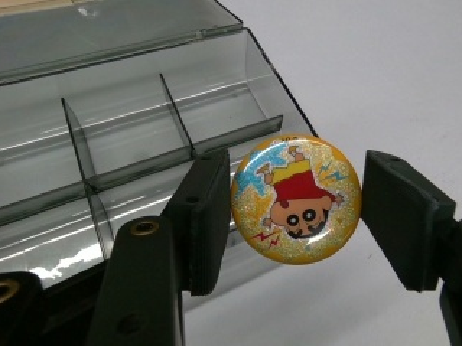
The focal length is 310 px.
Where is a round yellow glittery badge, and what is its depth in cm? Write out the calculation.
Position in the image: (295, 189)
Endpoints: (231, 198), (360, 198)
Apparent size = 360 - 231 = 129 px
Real size: about 4.1 cm
Depth = focal length * real size / apparent size = 310 * 4.1 / 129 = 9.9 cm
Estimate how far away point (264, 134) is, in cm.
20.4
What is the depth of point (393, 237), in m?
0.089
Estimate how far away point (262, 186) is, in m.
0.097
